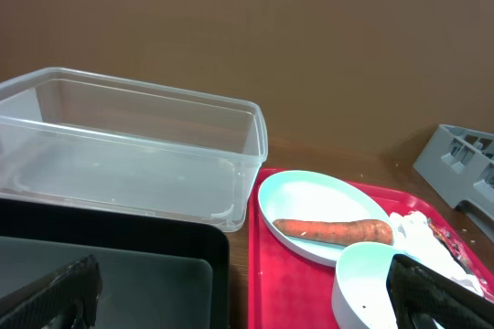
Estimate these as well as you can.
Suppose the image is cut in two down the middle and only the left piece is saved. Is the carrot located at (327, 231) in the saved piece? no
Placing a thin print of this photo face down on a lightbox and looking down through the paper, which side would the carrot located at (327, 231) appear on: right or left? left
